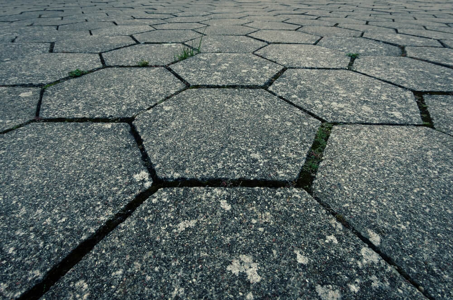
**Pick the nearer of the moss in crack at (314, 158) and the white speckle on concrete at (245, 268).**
white speckle on concrete

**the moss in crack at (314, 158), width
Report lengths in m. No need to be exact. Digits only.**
0.02

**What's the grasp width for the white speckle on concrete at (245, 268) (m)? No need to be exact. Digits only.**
0.04

